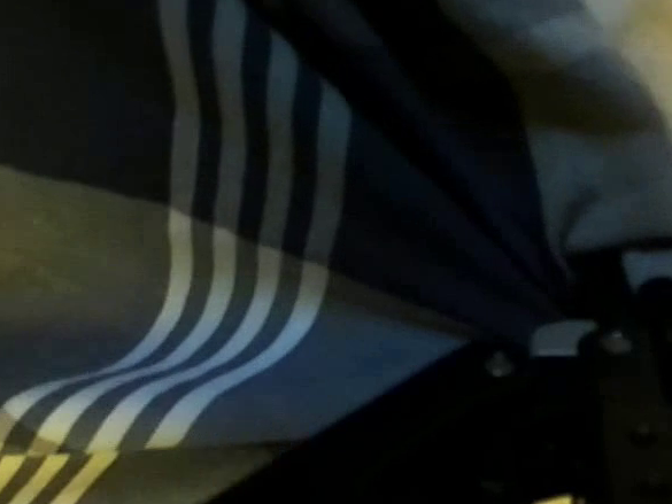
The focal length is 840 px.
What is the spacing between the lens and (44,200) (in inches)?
6.53

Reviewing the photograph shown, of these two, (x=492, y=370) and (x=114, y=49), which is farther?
(x=114, y=49)

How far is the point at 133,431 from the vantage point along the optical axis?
18.4cm

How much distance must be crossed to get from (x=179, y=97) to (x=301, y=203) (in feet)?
0.10

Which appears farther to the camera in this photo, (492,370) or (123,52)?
(123,52)

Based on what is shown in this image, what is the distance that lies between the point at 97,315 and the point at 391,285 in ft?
0.19

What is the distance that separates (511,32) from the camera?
5.43 inches

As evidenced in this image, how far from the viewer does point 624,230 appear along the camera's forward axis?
14.4 cm

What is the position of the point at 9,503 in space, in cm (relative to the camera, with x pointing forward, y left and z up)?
(19.4, 6.8, -5.3)

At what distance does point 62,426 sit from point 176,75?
79 millimetres

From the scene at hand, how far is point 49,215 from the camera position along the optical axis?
16.7cm

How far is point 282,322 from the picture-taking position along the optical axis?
17.3 centimetres

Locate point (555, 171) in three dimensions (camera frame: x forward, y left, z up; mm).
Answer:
(148, -39, 15)

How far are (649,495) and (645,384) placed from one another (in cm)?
3.0

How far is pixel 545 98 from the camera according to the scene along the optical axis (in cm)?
14.4

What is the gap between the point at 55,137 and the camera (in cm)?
16.1

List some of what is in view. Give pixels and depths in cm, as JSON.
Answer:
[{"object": "duvet", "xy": [627, 199], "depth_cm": 14.4}]
